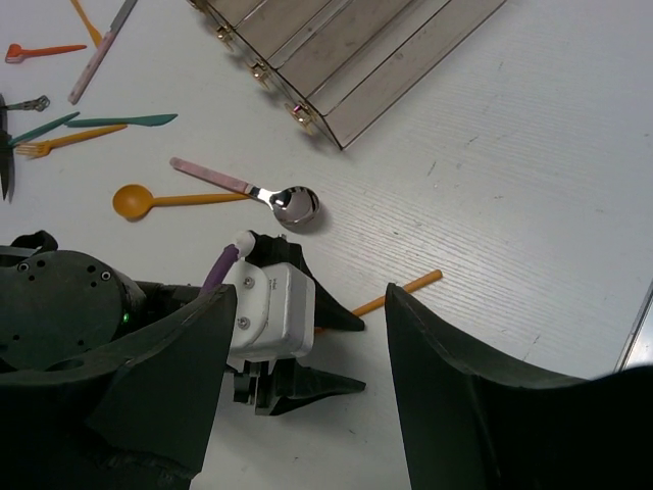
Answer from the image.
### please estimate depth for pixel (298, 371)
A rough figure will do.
0.25 m

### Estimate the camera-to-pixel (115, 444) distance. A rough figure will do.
0.07 m

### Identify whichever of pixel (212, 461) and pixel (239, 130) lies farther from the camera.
Pixel (239, 130)

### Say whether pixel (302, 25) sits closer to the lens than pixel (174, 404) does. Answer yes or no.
No

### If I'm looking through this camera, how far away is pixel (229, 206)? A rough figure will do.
0.43 m

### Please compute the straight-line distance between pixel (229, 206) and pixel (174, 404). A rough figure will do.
0.35 m

